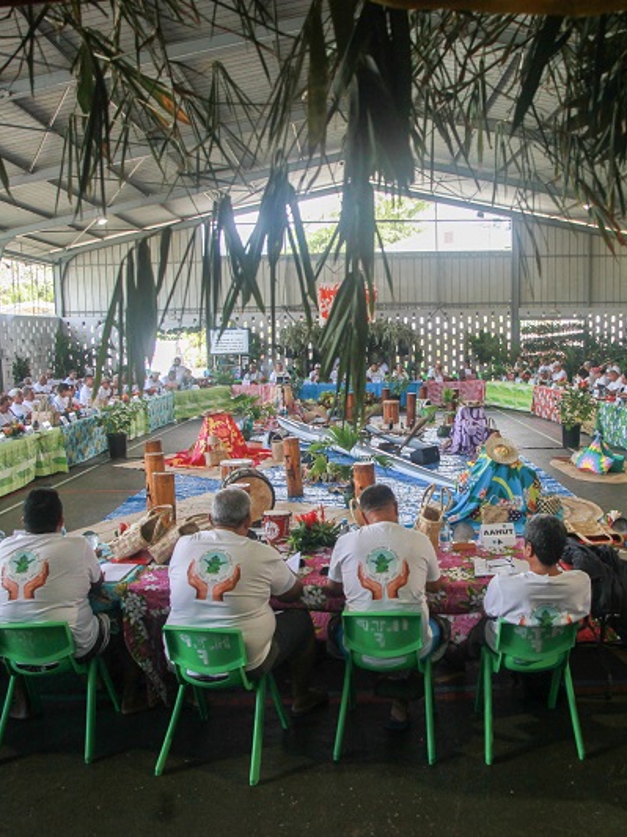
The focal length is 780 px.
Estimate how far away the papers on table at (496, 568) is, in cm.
391.8
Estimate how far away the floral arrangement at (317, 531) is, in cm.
421.1
